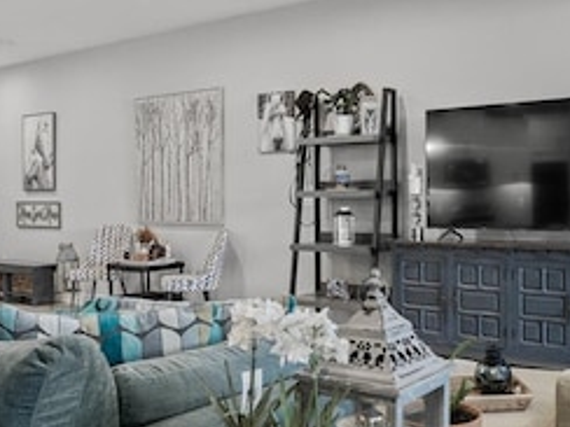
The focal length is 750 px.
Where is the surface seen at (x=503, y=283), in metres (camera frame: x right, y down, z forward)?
(1.38, 0.44, 4.66)

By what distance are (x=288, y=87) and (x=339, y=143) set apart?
0.91 meters

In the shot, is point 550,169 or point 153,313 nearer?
point 153,313

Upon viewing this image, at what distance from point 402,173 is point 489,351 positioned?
3.10 m

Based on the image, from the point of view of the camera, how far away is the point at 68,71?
825 cm

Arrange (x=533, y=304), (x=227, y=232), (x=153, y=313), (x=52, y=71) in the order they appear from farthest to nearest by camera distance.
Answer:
(x=52, y=71)
(x=227, y=232)
(x=533, y=304)
(x=153, y=313)

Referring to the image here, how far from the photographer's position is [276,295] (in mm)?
6382

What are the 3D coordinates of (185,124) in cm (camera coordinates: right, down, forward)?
(-90, -82, 709)

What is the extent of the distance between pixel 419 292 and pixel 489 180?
0.89m

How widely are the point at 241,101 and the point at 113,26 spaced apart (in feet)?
4.91

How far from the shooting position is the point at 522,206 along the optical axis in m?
4.86

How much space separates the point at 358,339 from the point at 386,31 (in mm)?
4767

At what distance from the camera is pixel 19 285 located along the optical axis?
8.11m

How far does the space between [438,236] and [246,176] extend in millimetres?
2020

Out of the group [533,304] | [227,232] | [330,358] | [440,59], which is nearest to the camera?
[330,358]

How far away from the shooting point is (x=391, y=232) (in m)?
5.66

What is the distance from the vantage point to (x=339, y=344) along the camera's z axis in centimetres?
120

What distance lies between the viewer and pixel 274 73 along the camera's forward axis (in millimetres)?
6433

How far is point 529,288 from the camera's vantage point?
14.9ft

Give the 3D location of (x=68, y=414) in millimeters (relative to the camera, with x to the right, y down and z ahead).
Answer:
(-368, 346, 1327)

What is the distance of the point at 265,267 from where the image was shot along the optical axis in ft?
21.5

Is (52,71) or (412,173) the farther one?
(52,71)

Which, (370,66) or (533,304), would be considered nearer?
(533,304)
